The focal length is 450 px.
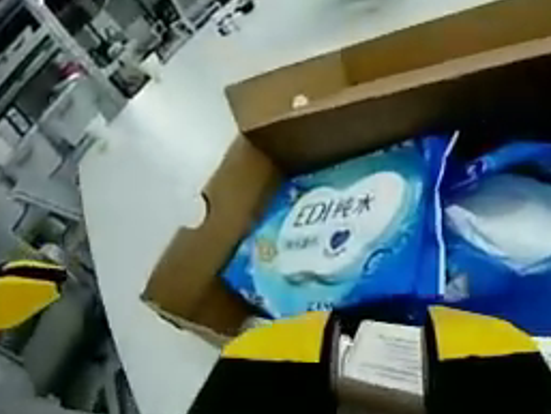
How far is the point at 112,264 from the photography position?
64.4 cm

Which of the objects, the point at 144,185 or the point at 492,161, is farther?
the point at 144,185

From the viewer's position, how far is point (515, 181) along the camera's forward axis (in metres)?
0.186

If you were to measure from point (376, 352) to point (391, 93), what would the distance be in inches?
5.58

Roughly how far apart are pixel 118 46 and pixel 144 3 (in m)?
0.770

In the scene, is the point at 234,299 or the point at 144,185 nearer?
the point at 234,299

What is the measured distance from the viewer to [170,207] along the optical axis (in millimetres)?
623

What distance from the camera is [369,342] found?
0.586 ft

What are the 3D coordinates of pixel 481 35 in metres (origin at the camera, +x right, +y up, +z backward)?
(0.166, 0.138, -0.320)

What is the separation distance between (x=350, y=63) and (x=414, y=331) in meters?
0.320

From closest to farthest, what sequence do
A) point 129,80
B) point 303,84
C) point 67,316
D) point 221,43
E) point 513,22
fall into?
point 513,22 < point 303,84 < point 221,43 < point 67,316 < point 129,80

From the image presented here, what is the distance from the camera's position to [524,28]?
29.2cm

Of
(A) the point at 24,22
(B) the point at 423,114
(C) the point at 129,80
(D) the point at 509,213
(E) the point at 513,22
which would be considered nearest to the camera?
(D) the point at 509,213

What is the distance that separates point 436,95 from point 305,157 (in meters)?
0.128

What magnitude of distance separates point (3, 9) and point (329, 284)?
143.77 inches

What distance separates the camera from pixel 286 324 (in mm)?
111

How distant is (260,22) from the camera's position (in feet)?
3.312

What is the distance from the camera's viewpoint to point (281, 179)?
365mm

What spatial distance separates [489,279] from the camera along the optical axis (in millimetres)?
165

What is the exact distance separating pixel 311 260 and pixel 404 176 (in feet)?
0.243

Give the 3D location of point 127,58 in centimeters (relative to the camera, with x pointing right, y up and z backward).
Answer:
(-198.3, 179.3, -543.2)

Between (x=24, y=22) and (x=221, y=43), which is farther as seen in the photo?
(x=24, y=22)

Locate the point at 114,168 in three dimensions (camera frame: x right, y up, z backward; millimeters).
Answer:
(-392, 77, -1047)
